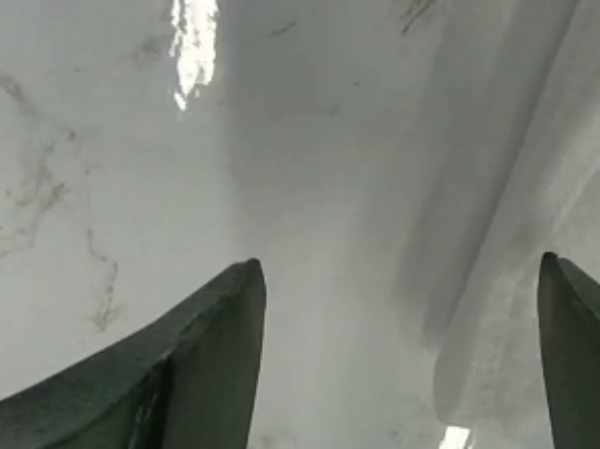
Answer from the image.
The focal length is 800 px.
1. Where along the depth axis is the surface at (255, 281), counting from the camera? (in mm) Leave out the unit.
143
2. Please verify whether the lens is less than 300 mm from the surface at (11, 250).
Yes
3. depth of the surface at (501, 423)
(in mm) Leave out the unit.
210
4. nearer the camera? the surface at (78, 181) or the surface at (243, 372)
surface at (243, 372)
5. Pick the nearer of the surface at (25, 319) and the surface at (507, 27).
surface at (507, 27)
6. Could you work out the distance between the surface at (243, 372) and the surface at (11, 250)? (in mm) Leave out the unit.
80
